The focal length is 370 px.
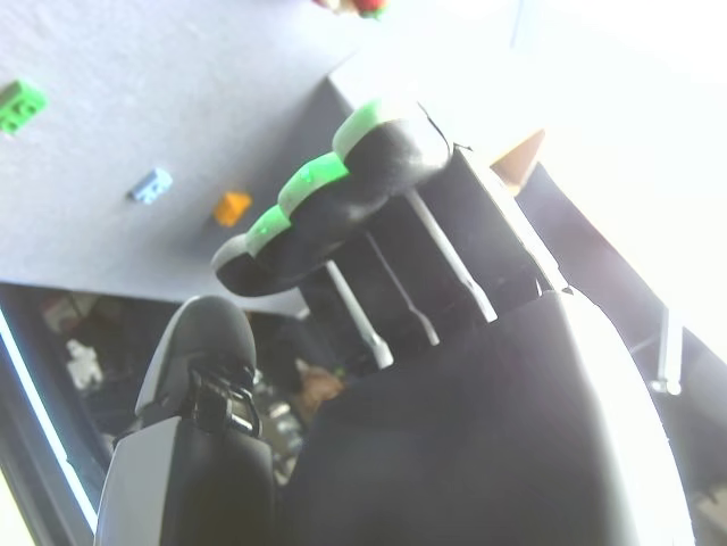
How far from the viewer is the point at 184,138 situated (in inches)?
12.77

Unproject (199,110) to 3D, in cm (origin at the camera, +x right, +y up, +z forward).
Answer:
(-15.8, 15.0, 31.1)

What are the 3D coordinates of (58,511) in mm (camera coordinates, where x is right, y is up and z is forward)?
(-394, -263, 433)

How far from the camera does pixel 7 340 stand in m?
0.51

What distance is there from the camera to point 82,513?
0.45m

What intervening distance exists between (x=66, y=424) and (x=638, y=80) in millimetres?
857

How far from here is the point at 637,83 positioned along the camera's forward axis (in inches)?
16.95

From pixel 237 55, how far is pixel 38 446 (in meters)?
0.53

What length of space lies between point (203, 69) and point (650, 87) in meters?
0.47

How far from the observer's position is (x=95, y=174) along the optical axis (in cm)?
30.2

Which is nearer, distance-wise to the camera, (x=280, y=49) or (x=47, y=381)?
(x=280, y=49)

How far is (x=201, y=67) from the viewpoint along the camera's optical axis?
281 millimetres

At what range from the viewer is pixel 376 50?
0.35m

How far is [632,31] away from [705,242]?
287mm

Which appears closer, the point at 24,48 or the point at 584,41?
the point at 24,48

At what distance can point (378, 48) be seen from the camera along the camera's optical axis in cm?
35.5

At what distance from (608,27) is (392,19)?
25.2 cm

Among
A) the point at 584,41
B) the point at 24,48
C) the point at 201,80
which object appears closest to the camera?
the point at 24,48

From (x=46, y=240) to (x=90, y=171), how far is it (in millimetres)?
86

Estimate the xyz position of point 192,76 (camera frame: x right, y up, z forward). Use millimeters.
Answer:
(-150, 163, 283)

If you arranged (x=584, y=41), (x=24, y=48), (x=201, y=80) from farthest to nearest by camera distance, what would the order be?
(x=584, y=41)
(x=201, y=80)
(x=24, y=48)

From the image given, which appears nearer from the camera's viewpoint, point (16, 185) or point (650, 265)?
point (16, 185)

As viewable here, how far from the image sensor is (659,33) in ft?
1.25
